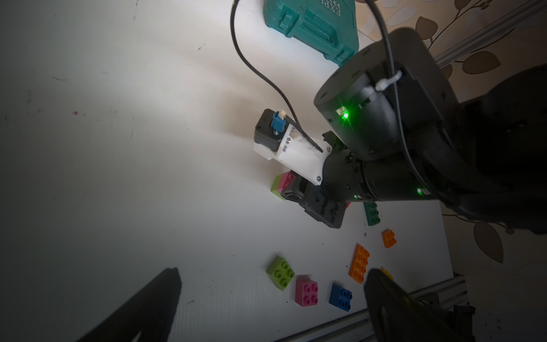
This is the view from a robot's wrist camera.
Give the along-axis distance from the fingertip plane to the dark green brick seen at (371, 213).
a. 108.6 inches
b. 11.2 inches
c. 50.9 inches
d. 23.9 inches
b
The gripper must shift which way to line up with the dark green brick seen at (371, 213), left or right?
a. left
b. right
b
